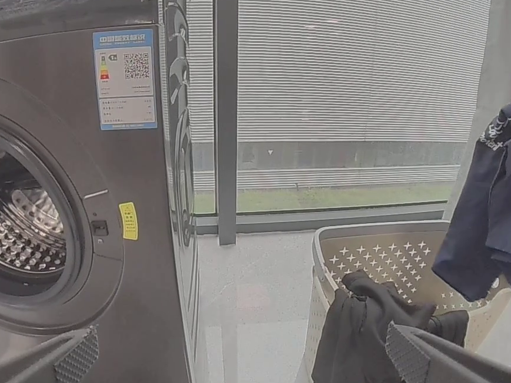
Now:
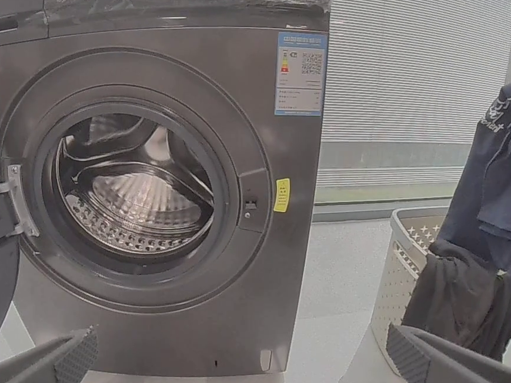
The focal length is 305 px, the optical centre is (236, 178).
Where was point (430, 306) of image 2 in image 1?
[334, 354]
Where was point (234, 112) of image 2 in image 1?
[62, 129]
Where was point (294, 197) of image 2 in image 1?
[142, 223]
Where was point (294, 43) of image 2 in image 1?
[112, 44]
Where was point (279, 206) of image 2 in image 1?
[128, 233]
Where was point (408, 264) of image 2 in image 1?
[323, 295]
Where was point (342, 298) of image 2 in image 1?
[279, 319]
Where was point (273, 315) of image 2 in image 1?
[159, 345]
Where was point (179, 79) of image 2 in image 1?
[7, 97]
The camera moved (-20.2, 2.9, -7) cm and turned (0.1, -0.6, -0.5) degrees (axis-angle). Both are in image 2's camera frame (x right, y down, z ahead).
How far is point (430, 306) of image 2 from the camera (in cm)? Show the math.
Match in image 1: (334, 354)
Lens distortion: too large to triangulate
Estimated depth ≈ 46.4 cm
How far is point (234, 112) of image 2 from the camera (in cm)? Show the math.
Match in image 1: (62, 129)
Lens distortion: too large to triangulate
Estimated depth ≈ 40.5 cm
